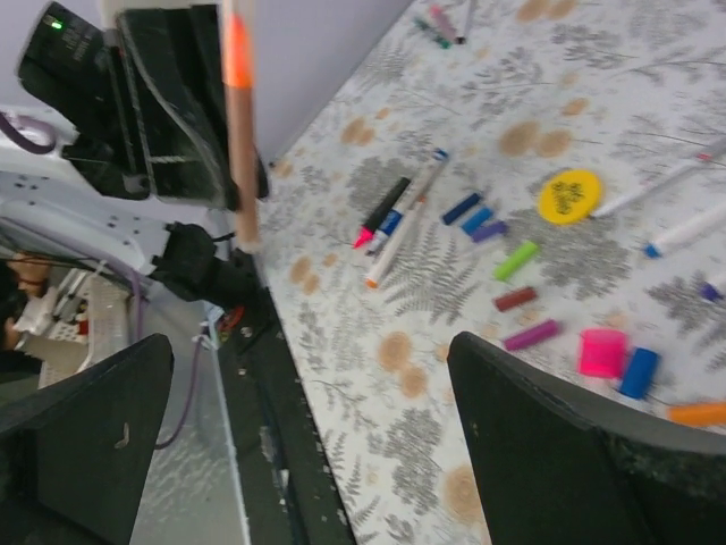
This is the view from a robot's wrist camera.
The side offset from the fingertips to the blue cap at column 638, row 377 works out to 0.203 m right.
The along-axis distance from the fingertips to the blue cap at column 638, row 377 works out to 0.065 m.
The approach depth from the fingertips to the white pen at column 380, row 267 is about 0.263 m.
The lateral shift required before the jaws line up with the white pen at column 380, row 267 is 0.072 m right.
